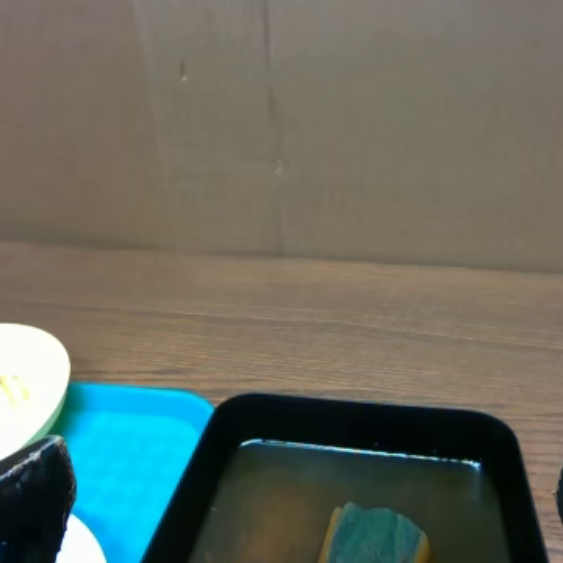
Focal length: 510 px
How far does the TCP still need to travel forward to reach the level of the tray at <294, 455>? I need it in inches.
7.3in

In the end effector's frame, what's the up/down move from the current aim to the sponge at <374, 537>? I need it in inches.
5.9in down

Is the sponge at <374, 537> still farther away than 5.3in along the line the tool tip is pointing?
No

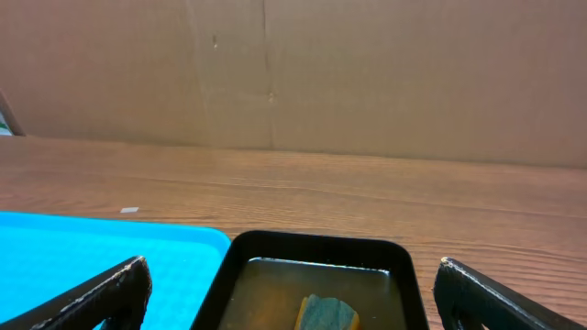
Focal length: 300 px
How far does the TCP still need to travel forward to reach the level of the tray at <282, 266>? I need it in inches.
7.5in

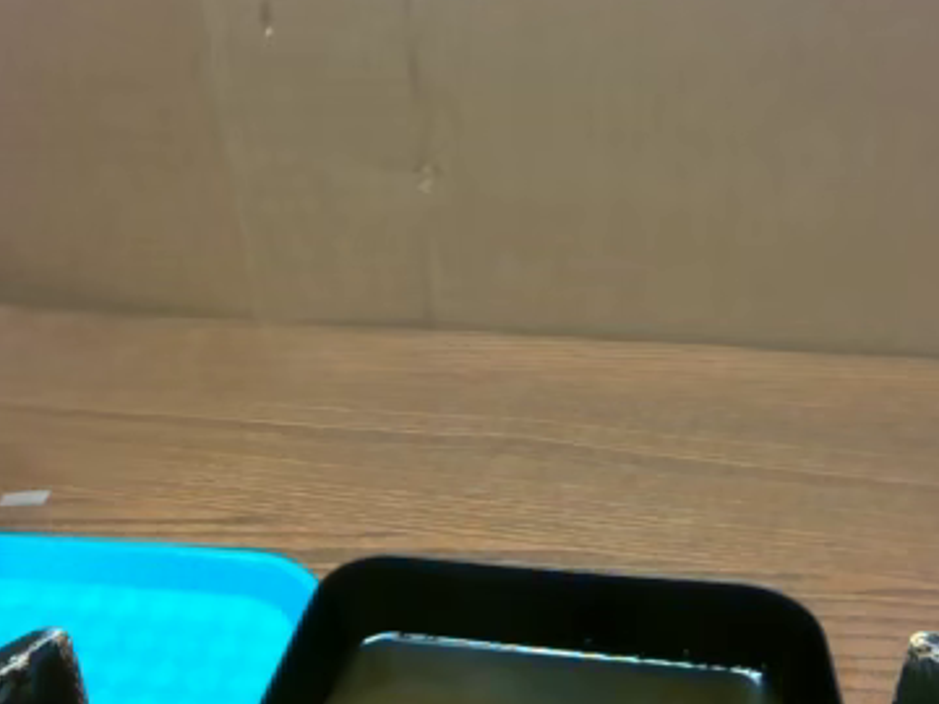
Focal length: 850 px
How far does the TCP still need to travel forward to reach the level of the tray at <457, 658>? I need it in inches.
7.5in

